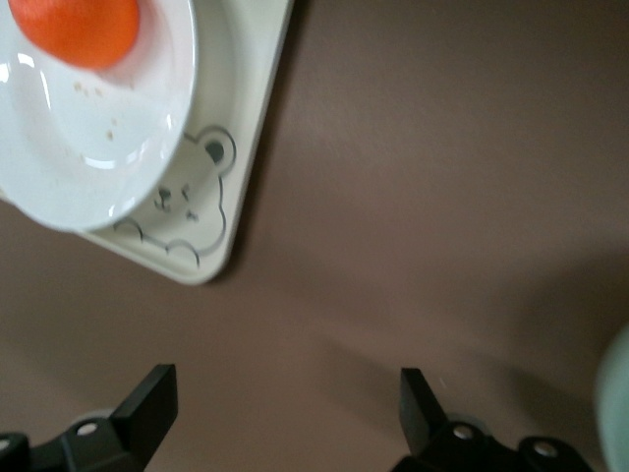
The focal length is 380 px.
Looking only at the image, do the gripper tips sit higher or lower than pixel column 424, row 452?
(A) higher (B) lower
A
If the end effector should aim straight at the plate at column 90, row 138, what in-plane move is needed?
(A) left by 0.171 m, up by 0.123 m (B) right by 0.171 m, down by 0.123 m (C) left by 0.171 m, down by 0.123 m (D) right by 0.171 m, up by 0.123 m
A
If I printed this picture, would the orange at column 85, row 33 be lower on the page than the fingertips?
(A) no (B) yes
A
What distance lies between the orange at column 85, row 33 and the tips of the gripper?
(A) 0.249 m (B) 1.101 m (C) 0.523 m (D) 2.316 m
A
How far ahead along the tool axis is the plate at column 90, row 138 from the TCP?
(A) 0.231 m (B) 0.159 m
B
